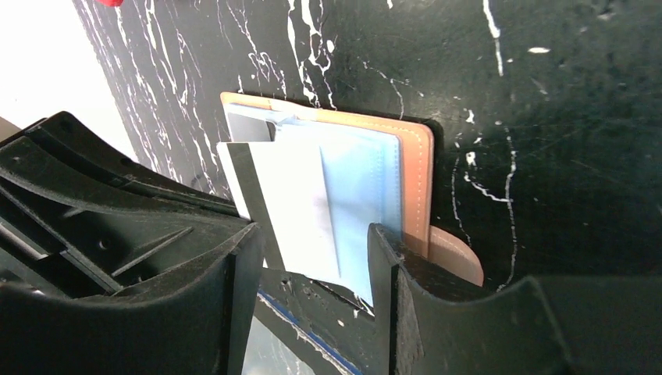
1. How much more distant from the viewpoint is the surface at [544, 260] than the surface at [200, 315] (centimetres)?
2.9
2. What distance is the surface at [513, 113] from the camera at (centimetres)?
9.5
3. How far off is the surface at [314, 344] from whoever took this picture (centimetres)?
28.0
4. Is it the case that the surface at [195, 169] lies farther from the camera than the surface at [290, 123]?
yep
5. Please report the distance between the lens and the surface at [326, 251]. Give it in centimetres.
17.5
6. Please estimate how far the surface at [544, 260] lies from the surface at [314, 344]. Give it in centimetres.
22.1
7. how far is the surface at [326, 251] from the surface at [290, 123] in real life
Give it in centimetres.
6.7
